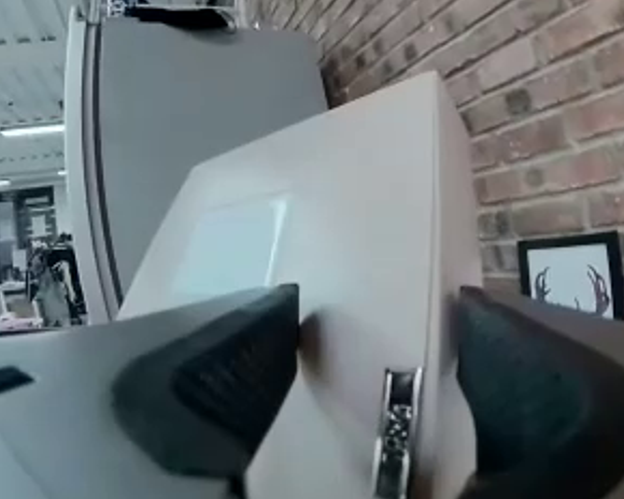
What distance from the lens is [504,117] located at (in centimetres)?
40.6

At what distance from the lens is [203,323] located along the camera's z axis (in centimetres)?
8.2

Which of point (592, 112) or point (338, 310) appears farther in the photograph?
point (592, 112)

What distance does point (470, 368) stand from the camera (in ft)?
0.321

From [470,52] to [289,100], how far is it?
1.369ft

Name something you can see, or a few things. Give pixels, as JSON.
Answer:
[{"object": "metal clasp", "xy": [394, 435]}]

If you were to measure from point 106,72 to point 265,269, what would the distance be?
2.041ft

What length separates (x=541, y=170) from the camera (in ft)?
1.270

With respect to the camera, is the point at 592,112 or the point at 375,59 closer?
the point at 592,112

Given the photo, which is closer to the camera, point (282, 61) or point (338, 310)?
point (338, 310)

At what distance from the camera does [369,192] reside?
12.6 centimetres

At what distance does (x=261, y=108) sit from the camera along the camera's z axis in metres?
0.659

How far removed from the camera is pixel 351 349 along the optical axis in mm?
113

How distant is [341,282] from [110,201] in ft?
1.874

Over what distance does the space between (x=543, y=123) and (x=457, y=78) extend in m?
0.176

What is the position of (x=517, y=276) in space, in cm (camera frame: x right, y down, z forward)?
(33.0, 6.3, 48.7)

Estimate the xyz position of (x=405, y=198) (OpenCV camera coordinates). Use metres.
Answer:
(0.034, -0.017, 0.116)

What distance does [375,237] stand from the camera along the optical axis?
4.68 inches
